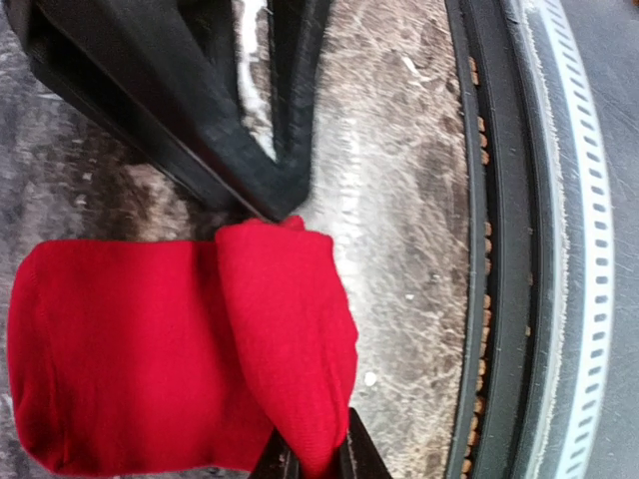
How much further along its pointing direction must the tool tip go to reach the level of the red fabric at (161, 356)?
About 12 millimetres along the axis.
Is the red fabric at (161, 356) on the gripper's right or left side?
Hmm, left.
